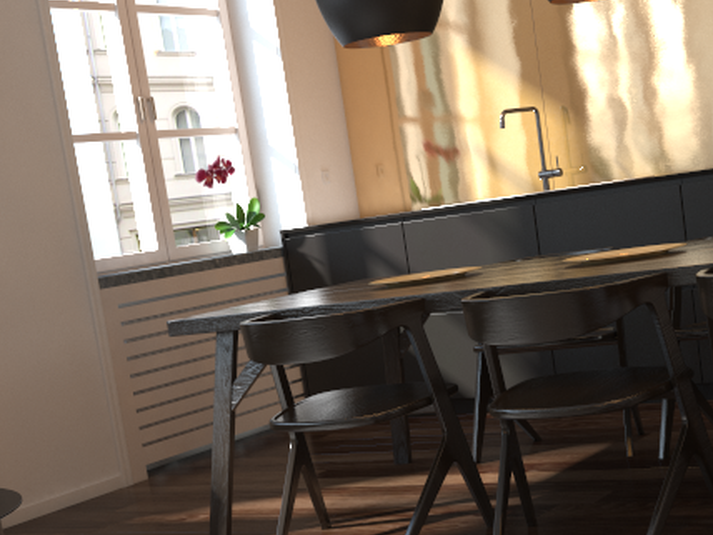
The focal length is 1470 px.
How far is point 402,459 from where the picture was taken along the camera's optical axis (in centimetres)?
530

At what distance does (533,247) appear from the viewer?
6030 mm

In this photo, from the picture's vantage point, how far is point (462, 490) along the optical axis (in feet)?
15.2

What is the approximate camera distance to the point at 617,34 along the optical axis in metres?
6.49

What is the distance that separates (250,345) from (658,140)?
10.0 ft

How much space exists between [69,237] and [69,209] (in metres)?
0.11

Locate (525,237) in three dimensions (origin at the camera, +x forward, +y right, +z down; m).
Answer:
(6.05, 0.69, -0.12)

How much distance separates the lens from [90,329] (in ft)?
18.6

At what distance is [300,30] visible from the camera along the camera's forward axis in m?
7.06

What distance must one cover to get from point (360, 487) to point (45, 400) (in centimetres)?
127

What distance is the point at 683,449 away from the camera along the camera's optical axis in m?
3.55

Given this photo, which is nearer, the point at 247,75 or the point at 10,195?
the point at 10,195

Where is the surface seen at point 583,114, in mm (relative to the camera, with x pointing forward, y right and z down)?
(6609, 1008, -672)

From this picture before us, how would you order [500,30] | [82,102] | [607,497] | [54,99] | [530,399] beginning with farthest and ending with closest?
[82,102] → [500,30] → [54,99] → [607,497] → [530,399]

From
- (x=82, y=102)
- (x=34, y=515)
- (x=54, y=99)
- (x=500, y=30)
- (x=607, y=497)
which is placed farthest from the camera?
(x=82, y=102)

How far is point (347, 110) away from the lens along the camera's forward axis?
7.28 metres

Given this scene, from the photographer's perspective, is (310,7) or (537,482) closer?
(537,482)

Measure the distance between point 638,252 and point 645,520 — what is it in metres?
0.86

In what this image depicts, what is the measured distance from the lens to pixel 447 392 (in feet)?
13.0

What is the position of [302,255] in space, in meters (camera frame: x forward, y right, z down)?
(6.66, -0.24, -0.05)

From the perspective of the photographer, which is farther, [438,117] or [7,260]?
[438,117]

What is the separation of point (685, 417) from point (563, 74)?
330cm

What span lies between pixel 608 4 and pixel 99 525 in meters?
3.19
